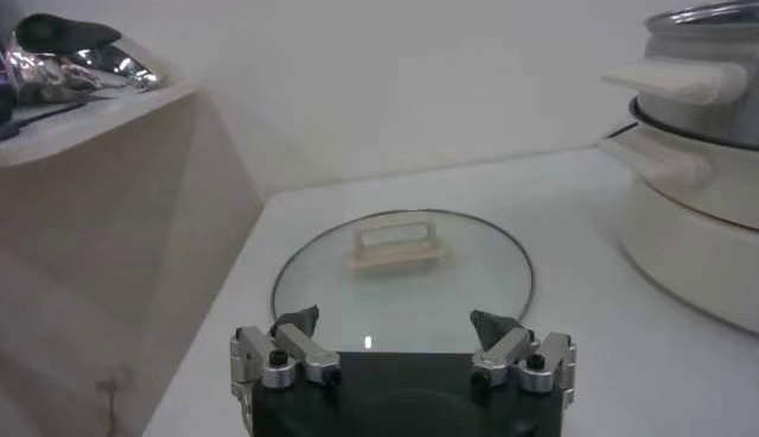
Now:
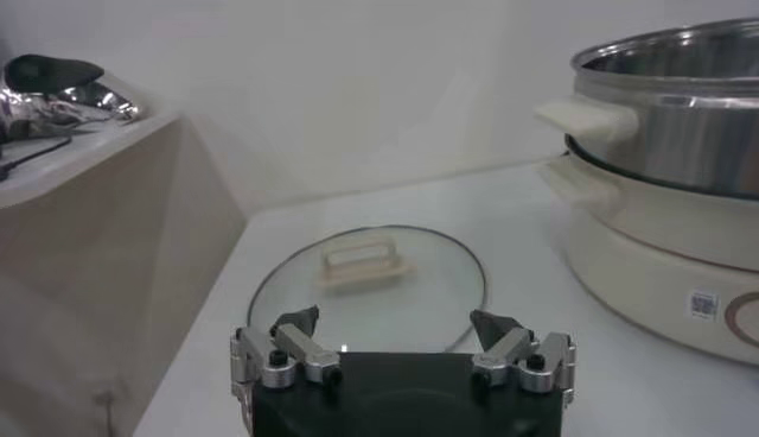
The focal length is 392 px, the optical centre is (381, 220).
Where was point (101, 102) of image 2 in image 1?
[118, 68]
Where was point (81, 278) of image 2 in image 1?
[88, 258]
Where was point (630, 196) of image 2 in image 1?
[722, 169]
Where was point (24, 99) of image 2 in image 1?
[36, 62]
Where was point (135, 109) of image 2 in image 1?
[153, 77]
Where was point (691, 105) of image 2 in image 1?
out of view
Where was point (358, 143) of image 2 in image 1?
[385, 123]
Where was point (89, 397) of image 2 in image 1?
[92, 383]
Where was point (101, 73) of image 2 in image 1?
[118, 36]
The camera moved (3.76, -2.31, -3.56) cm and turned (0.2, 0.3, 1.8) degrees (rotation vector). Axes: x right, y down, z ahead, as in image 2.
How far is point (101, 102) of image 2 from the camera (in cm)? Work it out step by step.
Same point in image 1: (118, 68)
Lens distortion: small
Without the rotation = (118, 68) rotated by (-0.2, -0.3, -1.8) degrees = (111, 77)
Parallax in y = 77 - 102 = -25 px
Pixels from centre = 77 - 220 = -143 px
Depth = (focal length * move down - pixels from centre * move ahead) / parallax = (392 * (-2.31) - (-143) * (-3.56)) / (-25) = (-905.52 - 509.08) / (-25) = -1414.6 / (-25) = 56.6 cm
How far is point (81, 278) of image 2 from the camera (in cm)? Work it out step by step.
Same point in image 1: (88, 258)
Lens distortion: small
Without the rotation = (88, 258) rotated by (-0.2, -0.3, -1.8) degrees = (86, 269)
Parallax in y = 269 - 278 = -9 px, too small to triangulate
Depth ~ 78.8 cm
